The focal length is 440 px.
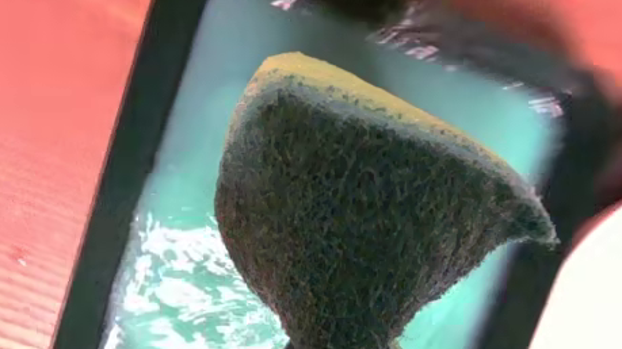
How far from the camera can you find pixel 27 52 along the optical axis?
0.627 ft

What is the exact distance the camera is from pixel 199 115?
197 mm

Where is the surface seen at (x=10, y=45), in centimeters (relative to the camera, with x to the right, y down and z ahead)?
(-12.4, -5.3, 19.0)

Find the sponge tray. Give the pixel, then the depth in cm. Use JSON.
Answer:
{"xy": [171, 322], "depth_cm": 20.3}

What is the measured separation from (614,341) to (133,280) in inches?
9.67

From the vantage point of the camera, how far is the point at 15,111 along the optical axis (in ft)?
0.632

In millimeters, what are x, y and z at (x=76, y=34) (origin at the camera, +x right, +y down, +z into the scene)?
(-98, -58, 192)

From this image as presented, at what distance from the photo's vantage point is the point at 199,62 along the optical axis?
0.195 metres

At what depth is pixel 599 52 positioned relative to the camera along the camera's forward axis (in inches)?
8.25

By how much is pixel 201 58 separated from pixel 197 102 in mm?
19

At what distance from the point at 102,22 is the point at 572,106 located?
0.713 feet

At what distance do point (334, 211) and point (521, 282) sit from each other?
17.6 cm

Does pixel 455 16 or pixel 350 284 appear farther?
pixel 455 16

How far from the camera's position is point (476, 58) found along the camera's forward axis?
0.203 m

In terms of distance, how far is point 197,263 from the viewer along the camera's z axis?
20.2cm

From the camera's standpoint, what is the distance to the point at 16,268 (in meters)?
0.198

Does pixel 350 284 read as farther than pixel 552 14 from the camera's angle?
No
